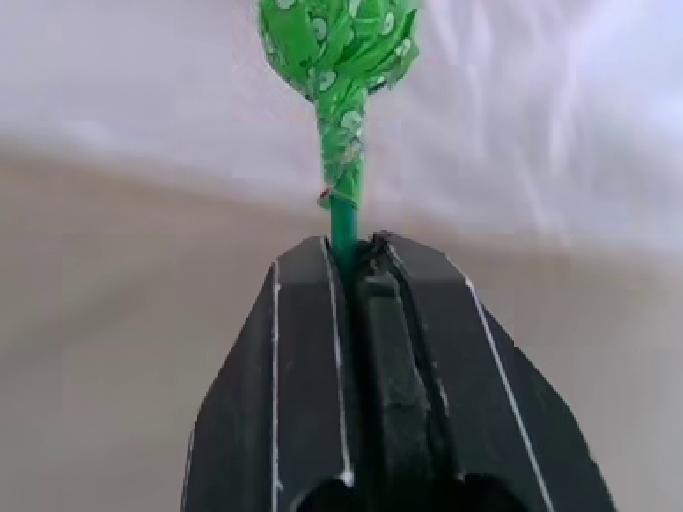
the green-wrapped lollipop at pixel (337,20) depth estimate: 9.8 cm
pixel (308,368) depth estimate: 6.6 cm
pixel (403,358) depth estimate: 6.8 cm
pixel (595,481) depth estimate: 6.1 cm
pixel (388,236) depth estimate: 9.6 cm
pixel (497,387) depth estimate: 6.5 cm
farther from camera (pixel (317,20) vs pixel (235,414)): pixel (317,20)
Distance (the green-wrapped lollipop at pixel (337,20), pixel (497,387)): 5.8 cm
